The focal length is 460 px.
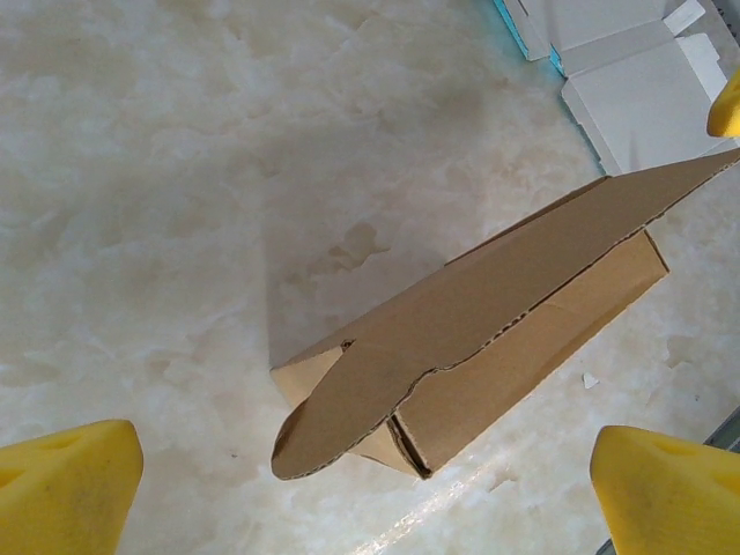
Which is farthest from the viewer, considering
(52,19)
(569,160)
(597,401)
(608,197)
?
(569,160)

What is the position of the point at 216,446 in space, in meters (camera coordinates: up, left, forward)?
(-0.096, 0.084, 0.262)

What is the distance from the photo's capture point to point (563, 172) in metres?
0.406

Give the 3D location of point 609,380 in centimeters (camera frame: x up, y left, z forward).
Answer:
(-8.1, -20.1, 36.7)

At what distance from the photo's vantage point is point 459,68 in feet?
1.289

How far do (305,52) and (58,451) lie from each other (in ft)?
1.106

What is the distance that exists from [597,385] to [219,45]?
386 mm

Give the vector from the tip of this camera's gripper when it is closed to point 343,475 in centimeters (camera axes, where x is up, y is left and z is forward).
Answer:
(-8.6, 1.2, 18.7)

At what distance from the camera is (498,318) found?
0.433ft

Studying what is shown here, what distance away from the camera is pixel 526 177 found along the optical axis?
389 millimetres

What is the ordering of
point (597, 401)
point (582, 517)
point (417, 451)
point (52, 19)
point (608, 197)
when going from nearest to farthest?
point (417, 451)
point (608, 197)
point (52, 19)
point (582, 517)
point (597, 401)

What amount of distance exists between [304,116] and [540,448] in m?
0.298

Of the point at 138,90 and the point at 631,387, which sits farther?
the point at 631,387

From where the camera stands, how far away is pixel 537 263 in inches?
6.27

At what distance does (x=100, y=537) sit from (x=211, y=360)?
7.68 inches

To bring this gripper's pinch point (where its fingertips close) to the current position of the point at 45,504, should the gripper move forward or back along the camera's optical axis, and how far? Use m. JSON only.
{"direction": "back", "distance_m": 0.026}

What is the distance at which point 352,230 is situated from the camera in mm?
323

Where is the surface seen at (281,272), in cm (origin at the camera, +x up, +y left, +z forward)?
(0.6, 5.3, 29.9)

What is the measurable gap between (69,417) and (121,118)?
18.3 centimetres

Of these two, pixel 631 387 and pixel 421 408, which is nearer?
pixel 421 408

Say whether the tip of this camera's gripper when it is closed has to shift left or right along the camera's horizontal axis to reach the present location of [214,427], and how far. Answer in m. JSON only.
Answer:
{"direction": "left", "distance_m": 0.087}

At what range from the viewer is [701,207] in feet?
1.503

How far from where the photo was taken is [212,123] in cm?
30.7

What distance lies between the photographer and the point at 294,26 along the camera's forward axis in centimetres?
34.7

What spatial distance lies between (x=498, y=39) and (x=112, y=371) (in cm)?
41.7

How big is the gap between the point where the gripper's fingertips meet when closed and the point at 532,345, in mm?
98
